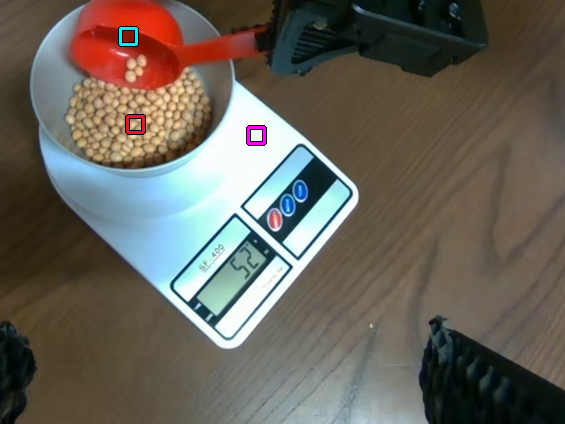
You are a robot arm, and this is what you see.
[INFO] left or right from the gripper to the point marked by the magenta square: Right.
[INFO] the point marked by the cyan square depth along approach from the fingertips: 185 millimeters.
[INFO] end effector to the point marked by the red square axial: 199 millimeters.
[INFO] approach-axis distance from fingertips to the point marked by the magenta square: 230 millimeters.
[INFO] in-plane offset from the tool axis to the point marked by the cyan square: Left: 56 millimeters, up: 53 millimeters.
